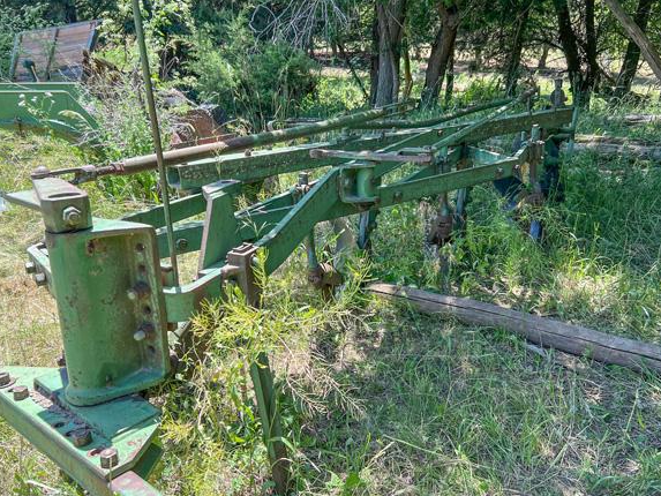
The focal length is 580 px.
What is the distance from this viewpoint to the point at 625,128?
6547 mm

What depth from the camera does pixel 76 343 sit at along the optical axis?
6.19 ft

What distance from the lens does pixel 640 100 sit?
26.4ft

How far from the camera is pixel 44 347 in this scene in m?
3.27

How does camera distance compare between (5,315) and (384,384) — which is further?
(5,315)

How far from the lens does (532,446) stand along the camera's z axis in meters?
2.53

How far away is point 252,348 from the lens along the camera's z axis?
79.5 inches

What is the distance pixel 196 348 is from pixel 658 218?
4.11 meters

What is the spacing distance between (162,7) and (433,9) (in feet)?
15.1

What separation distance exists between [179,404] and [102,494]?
3.09ft

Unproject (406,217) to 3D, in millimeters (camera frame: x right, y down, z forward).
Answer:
(594, -238, 4500)

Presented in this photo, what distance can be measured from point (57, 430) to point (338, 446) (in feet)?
4.09

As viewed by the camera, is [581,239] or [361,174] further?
[581,239]

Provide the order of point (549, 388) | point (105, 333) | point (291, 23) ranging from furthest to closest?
point (291, 23) → point (549, 388) → point (105, 333)

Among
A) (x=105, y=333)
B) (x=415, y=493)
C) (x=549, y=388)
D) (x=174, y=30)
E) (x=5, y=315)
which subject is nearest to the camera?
(x=105, y=333)

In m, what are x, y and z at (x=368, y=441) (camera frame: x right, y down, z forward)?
(0.16, 0.82, 2.43)

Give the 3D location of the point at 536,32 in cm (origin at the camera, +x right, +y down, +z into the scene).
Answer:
(383, -398, 1076)

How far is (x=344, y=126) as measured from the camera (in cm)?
353

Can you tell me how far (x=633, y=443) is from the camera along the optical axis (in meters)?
2.57

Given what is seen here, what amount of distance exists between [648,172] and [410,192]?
3.37 metres

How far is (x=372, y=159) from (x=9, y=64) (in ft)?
32.9

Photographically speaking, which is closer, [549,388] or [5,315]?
[549,388]

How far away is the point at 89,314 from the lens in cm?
188
